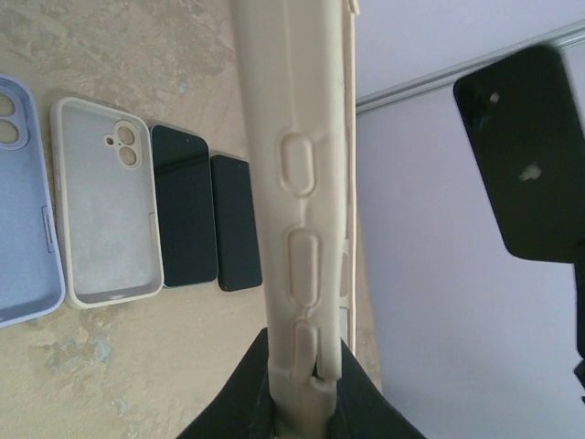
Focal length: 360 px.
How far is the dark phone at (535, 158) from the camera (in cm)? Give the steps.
Physical span ≈ 14.3 cm
Edge pixels: (502, 59), (569, 261)
Span in the image = √((569 - 502)² + (261 - 59)²) = 213 px
Depth = focal length · physical span / span in the image = 360 · 14.3 / 213 = 24.2 cm
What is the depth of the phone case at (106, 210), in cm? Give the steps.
Physical span ≈ 15.0 cm
Edge pixels: (96, 104), (115, 302)
Span in the image = √((115 - 96)² + (302 - 104)²) = 199 px
Depth = focal length · physical span / span in the image = 360 · 15.0 / 199 = 27.1 cm
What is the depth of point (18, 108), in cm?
22.9
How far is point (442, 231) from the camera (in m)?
0.748
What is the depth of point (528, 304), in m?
0.668
